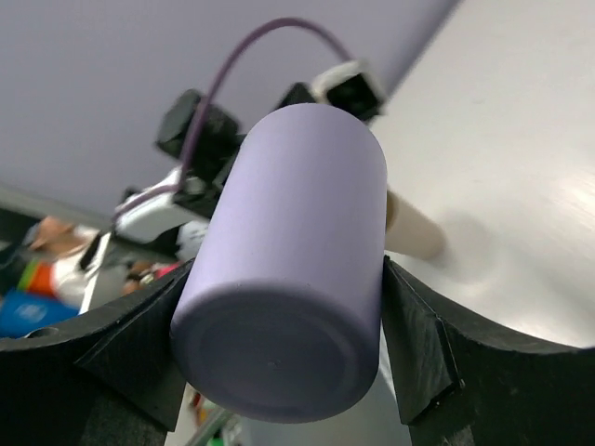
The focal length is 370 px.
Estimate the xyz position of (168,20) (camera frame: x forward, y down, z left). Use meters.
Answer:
(0.630, -0.349, 0.238)

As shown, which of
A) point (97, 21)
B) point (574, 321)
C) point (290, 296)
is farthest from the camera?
point (97, 21)

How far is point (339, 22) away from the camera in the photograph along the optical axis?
2.376ft

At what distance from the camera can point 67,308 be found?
2223 mm

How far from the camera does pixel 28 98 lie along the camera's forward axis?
0.629 m

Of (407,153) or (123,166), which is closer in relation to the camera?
(407,153)

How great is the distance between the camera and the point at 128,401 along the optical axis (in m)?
0.084

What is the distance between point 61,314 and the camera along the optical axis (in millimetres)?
2184

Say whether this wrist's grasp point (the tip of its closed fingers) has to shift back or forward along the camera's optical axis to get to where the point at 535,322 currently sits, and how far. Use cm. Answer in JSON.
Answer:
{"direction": "forward", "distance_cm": 27.9}

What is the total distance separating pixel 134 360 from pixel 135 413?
1.3cm

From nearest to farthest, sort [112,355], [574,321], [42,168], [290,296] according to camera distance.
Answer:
[112,355] → [290,296] → [574,321] → [42,168]

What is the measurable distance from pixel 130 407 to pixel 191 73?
27.80 inches

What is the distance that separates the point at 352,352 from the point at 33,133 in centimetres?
78.1

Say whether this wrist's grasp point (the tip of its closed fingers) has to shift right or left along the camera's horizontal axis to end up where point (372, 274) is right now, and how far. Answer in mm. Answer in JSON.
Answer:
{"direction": "right", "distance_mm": 27}

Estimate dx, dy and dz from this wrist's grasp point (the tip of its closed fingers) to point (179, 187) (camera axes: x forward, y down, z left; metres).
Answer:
(0.239, -0.054, 0.128)

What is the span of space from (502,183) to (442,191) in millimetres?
98

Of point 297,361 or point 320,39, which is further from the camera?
point 320,39

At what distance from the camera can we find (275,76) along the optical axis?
0.746 meters

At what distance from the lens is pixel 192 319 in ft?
0.332

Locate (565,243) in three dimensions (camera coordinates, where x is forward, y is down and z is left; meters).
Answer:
(0.431, 0.027, -0.311)

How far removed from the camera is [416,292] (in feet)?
0.344

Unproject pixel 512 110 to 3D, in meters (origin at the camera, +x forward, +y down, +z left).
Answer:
(0.547, -0.168, -0.314)

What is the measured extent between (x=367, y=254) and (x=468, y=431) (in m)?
0.059

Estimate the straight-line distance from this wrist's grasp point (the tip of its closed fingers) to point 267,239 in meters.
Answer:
0.042

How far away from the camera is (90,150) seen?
2.325ft

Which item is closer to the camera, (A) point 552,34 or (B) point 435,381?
(B) point 435,381

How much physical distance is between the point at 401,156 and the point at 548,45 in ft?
0.921
